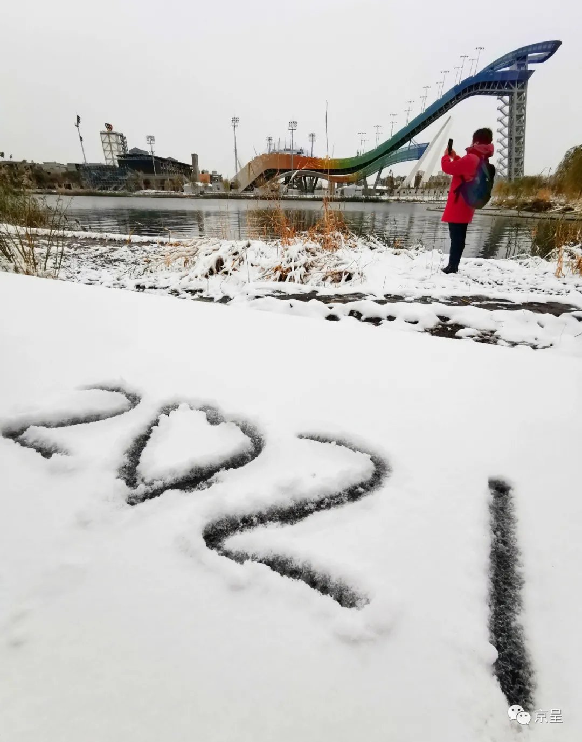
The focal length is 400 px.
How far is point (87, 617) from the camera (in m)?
1.007
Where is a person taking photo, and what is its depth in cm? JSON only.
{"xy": [466, 191], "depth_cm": 420.2}
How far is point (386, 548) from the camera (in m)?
1.138
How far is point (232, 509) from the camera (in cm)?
121.3
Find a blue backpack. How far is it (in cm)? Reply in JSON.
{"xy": [477, 186], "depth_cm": 417.2}
